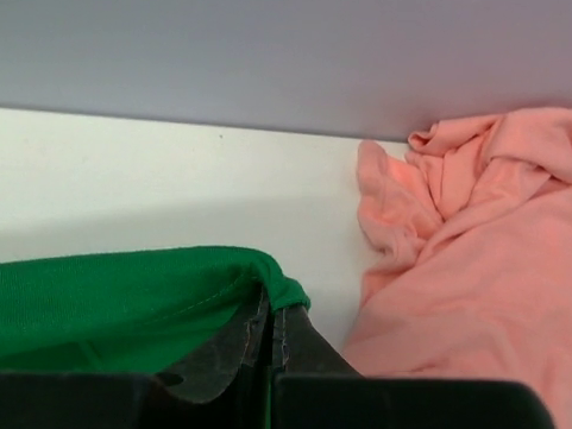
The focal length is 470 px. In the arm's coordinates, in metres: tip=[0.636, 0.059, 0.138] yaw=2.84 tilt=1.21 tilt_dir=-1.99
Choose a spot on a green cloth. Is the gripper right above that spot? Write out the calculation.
Green cloth: pixel (120, 310)
Spot straight below the gripper: (222, 333)
Offset right in the image ~ -0.051 m
Offset up in the image ~ 0.002 m
Image right, in the arm's axes = (cos(yaw), sin(yaw)) = (cos(2.84), sin(2.84)) = (-0.955, 0.297)
Image up, in the arm's axes = (-sin(yaw), cos(yaw)) = (-0.297, -0.955)
Move = offset right * image right + offset up * image up = -0.051 * (-0.955, 0.297) + 0.002 * (-0.297, -0.955) = (0.048, -0.017) m
New position = tip + move = (0.636, 0.059) + (0.048, -0.017) = (0.684, 0.042) m
Distance to move = sqrt(0.048**2 + (-0.017)**2) = 0.051 m
Lined up (within 0.02 m)? 0.051 >= 0.02, so no
